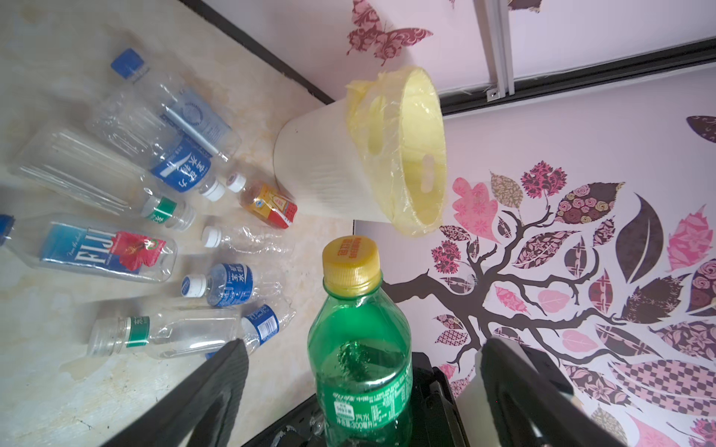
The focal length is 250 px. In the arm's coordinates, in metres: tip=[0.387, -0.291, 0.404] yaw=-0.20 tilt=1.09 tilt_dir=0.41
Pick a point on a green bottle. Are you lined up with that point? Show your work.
Green bottle: pixel (359, 336)
Where the gripper would land if lowered vertically: (94, 273)
Gap right in the picture ≈ 0.034 m
Gap up in the picture ≈ -0.008 m
Picture right, in the arm's axes = (cos(yaw), sin(yaw)) = (cos(-0.20), sin(-0.20)) = (0.980, -0.199)
Picture up, in the arm's axes = (-sin(yaw), cos(yaw)) = (0.199, 0.980)
Move = gap right · picture right + gap up · picture up = 0.034 · (0.980, -0.199) + (-0.008) · (0.199, 0.980) = (0.032, -0.015) m
Target = tip + move = (0.387, -0.291) + (0.032, -0.015) = (0.419, -0.306) m
Distance to move = √(0.032² + (-0.015)²) = 0.035 m
Lined up (within 0.02 m)? 0.035 ≥ 0.02, so no
